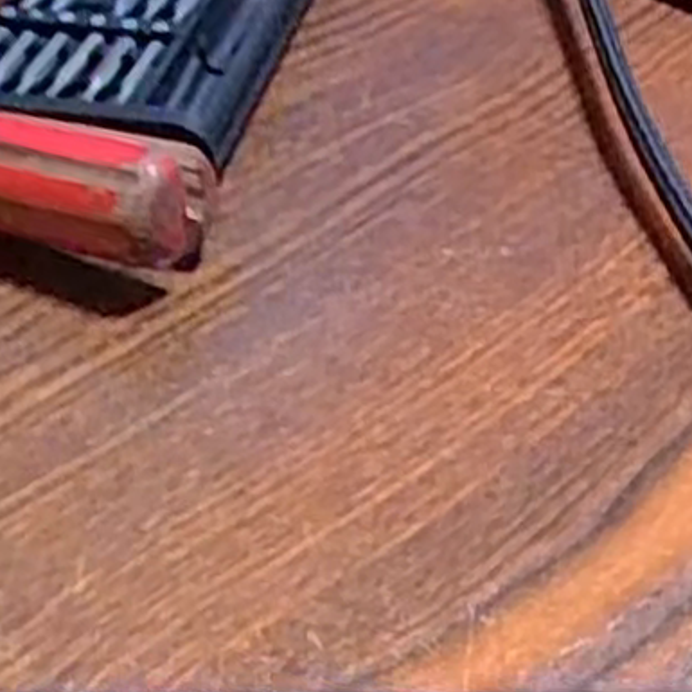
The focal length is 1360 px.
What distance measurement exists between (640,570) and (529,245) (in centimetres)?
8.1

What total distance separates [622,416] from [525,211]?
5.9cm

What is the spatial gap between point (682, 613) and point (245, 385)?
82 mm

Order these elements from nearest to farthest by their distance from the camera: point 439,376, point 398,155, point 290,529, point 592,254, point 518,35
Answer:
1. point 290,529
2. point 439,376
3. point 592,254
4. point 398,155
5. point 518,35

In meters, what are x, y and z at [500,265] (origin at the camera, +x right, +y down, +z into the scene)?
(0.029, -0.015, 0.255)

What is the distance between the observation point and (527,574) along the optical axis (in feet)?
0.65

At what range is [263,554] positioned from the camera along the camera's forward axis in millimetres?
202

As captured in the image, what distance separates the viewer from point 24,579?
199 mm

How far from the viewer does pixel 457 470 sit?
214 millimetres

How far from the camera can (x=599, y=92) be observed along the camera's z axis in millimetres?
296

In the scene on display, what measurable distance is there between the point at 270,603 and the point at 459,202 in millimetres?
105

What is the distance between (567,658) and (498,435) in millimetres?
45

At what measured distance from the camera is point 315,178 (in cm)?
27.7

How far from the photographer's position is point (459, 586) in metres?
0.20

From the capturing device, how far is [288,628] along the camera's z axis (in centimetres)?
19.2

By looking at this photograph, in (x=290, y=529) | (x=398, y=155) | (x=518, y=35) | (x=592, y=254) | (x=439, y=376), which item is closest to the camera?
(x=290, y=529)

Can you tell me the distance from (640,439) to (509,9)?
0.481ft

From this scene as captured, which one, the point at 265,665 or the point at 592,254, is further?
the point at 592,254

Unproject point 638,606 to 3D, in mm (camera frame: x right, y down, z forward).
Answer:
(42, 38, 193)

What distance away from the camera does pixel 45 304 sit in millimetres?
247

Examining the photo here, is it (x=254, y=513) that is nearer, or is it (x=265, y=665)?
(x=265, y=665)

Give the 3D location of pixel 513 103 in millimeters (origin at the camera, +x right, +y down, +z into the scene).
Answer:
(36, -52, 295)

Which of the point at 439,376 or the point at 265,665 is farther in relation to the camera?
the point at 439,376
